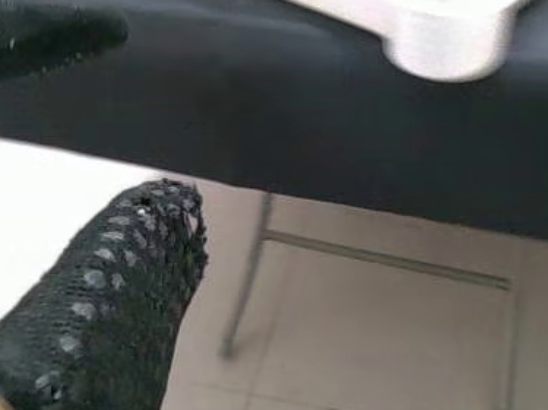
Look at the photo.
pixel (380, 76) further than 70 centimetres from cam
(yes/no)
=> No.
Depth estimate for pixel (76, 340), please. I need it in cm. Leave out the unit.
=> 6.3
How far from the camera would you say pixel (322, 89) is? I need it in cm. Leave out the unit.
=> 29.4
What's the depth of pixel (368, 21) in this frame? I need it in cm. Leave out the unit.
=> 28.0
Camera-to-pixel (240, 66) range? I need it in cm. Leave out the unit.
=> 30.7
